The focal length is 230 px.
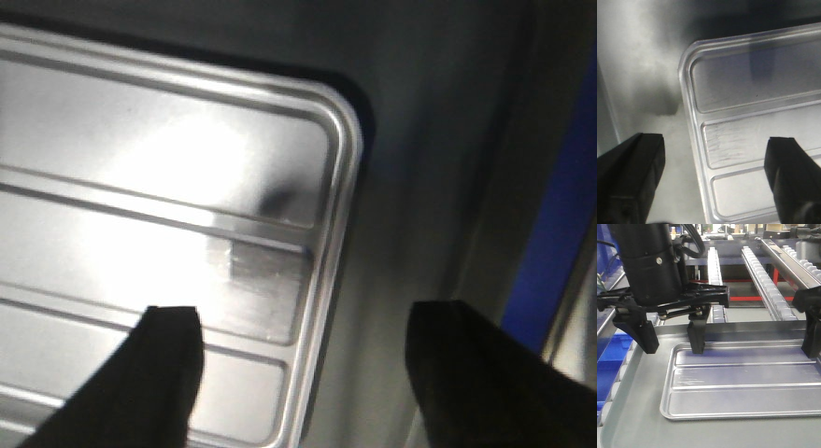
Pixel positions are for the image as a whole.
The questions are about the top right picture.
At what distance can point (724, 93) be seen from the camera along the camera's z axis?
14.6 centimetres

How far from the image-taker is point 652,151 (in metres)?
0.10

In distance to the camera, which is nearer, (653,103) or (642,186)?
(642,186)

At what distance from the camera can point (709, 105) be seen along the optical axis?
147 millimetres

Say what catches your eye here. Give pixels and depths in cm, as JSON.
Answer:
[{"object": "tray", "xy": [778, 79], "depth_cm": 14.6}]

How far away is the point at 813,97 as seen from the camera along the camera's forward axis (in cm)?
15.3

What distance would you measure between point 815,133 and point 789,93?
0.04 meters

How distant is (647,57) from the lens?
0.14m

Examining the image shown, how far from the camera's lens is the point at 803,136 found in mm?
162

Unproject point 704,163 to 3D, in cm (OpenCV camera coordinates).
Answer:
(-0.3, 3.5, 16.0)

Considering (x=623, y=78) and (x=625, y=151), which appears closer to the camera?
(x=625, y=151)

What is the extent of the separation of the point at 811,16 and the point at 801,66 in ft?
0.10

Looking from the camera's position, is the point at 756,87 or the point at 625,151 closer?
the point at 625,151

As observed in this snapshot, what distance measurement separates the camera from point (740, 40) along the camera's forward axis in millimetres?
135

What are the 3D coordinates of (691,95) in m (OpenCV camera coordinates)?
(-0.011, -0.010, 0.143)

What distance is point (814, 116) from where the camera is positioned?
158 millimetres

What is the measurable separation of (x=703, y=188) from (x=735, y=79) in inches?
3.15

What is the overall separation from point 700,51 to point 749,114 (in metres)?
0.05
